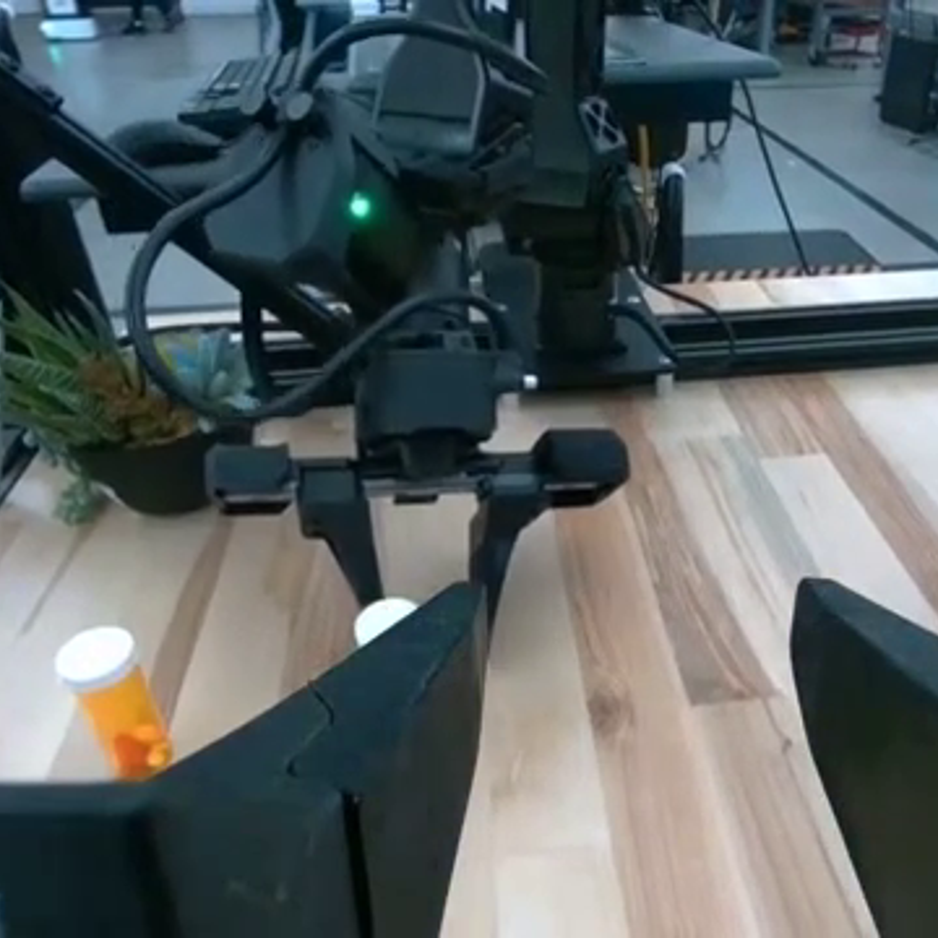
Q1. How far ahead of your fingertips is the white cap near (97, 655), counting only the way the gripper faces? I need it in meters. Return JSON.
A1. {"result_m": 0.167}

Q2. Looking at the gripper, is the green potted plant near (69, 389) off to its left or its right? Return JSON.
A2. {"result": "left"}

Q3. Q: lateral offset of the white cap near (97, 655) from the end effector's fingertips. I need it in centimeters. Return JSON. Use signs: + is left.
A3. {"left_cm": 18.2}

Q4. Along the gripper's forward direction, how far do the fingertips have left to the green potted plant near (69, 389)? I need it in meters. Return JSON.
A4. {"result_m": 0.308}

